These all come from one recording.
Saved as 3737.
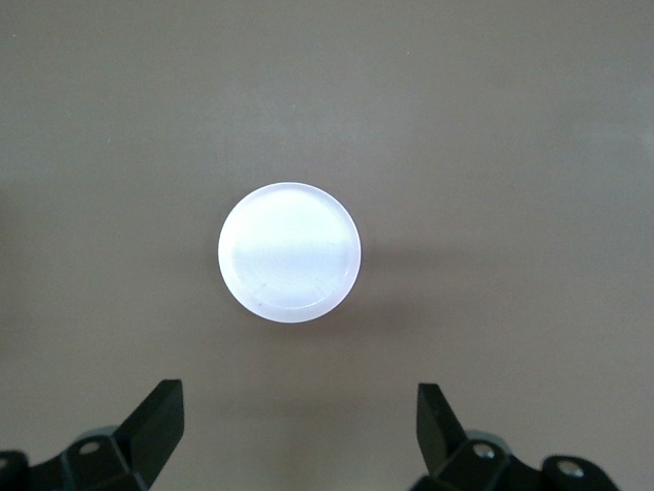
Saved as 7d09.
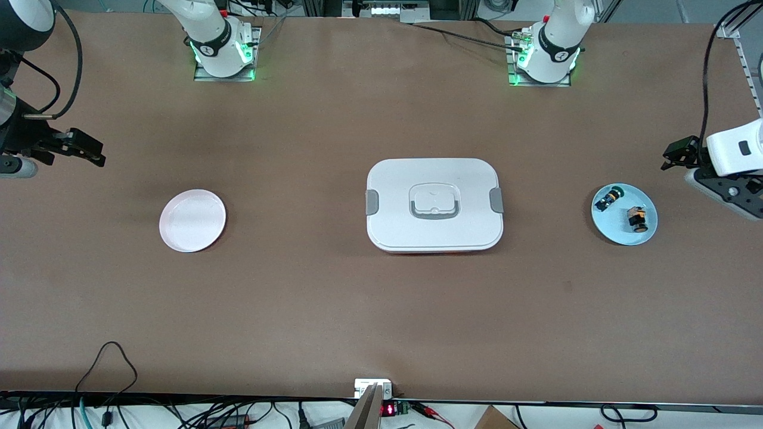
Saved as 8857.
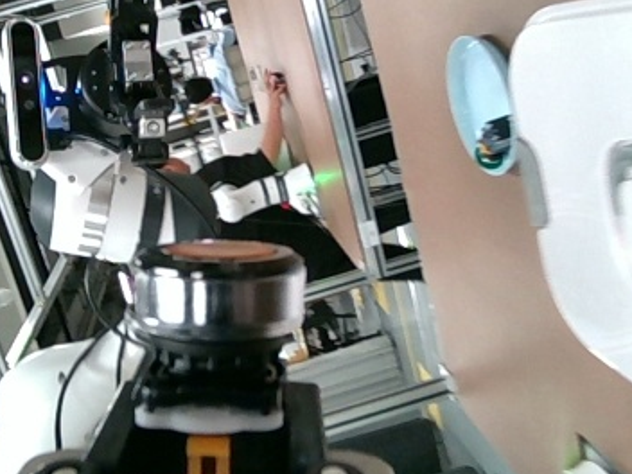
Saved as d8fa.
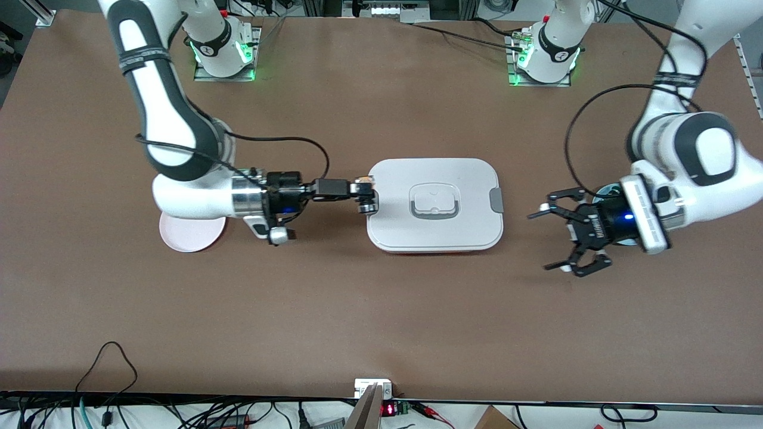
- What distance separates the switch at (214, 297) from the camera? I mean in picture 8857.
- About 14.0 cm.
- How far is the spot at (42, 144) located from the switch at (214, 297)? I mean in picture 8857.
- About 37.5 cm.
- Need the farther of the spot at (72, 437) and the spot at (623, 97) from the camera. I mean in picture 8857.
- The spot at (72, 437).
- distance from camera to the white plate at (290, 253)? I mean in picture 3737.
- About 53.3 cm.
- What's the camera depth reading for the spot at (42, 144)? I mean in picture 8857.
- About 46.6 cm.
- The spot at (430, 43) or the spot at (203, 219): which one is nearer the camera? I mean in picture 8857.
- The spot at (203, 219).
